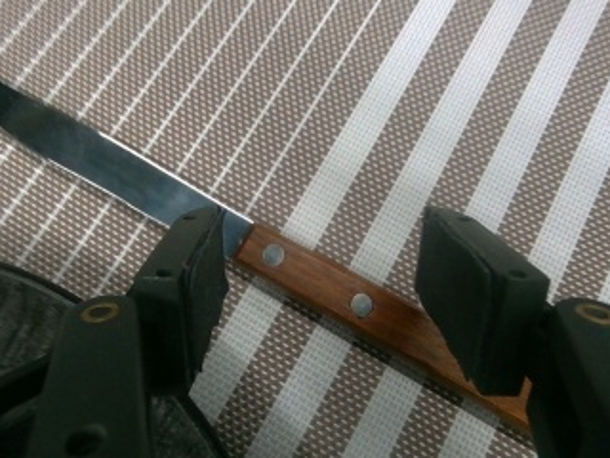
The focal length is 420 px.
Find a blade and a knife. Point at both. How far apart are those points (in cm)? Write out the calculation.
Blade: pixel (52, 134), depth ~ 12.9 cm
Knife: pixel (389, 321), depth ~ 11.1 cm
Offset in the image plane ~ 11.5 cm
Depth offset = 12.9 - 11.1 = 1.8 cm
Distance = sqrt(offset in the image plane**2 + depth offset**2) = sqrt(11.5**2 + 1.8**2) = 11.6 cm
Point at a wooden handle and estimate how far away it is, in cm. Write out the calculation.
Position in the image: (319, 281)
Opposite edges: (381, 346), (407, 302)
Size in the image = sqrt((407 - 381)**2 + (346 - 302)**2) = 51 px
Actual size ~ 1.4 cm
Distance = focal length * actual size / size in the image = 420 * 1.4 / 51 = 11.5 cm
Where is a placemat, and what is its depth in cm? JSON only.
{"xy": [344, 111], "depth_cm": 13.2}
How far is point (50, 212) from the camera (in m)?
0.125
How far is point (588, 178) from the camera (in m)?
0.126
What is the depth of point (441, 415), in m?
0.115
